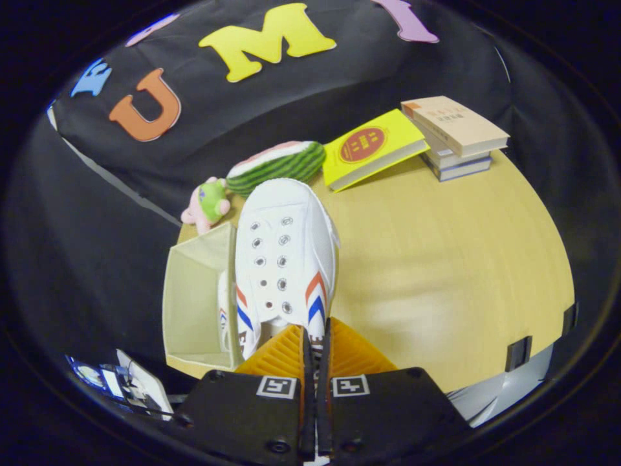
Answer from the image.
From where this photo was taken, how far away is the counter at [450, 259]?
About 331 mm from the camera.
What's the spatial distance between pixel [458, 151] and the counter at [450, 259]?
Estimated: 262 mm.
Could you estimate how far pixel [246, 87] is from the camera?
The depth is 485 mm.
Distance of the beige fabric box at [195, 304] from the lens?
Roughly 408 mm from the viewpoint.
